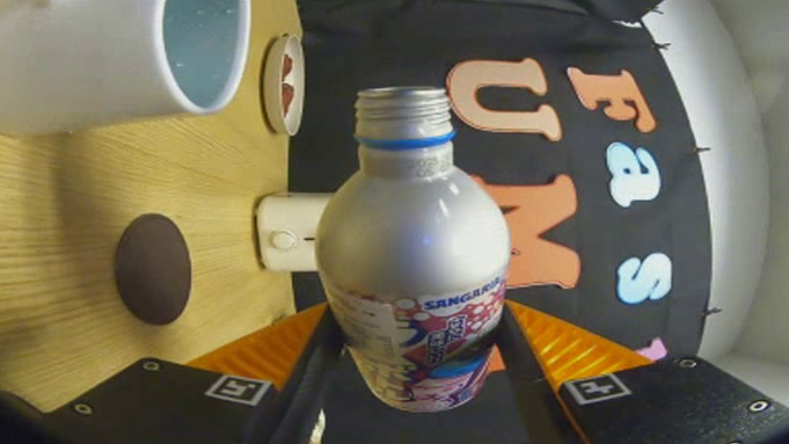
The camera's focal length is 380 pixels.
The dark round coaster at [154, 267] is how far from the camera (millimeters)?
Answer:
Roughly 210 millimeters from the viewpoint.
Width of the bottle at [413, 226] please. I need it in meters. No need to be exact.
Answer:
0.06 meters
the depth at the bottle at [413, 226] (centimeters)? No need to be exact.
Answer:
Looks like 10 centimeters.
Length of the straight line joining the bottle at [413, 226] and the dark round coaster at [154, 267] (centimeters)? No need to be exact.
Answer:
Just about 21 centimeters.
